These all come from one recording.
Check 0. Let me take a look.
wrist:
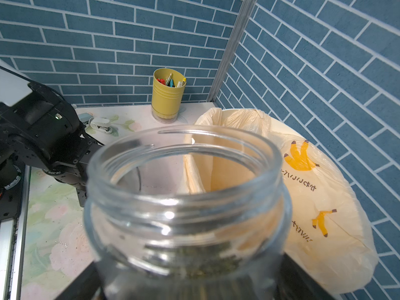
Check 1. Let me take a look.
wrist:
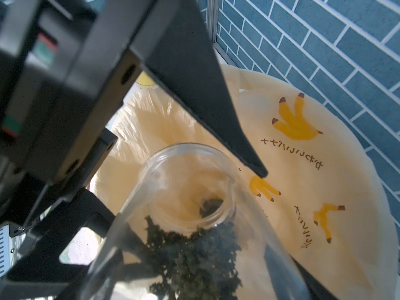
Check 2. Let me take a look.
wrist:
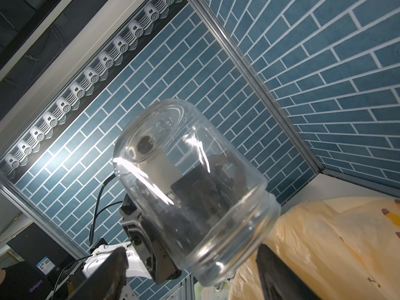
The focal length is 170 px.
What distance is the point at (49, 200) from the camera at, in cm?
67.2
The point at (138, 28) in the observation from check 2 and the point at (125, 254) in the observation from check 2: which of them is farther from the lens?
point at (138, 28) in the observation from check 2
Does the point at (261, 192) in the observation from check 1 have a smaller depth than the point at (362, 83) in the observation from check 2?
Yes.
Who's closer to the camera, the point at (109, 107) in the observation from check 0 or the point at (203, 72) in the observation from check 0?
point at (109, 107) in the observation from check 0
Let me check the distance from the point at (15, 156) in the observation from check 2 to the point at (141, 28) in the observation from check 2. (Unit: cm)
69.8
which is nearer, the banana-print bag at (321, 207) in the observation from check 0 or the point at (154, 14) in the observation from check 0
banana-print bag at (321, 207) in the observation from check 0
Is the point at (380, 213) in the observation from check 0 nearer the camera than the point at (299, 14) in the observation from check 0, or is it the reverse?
point at (380, 213) in the observation from check 0
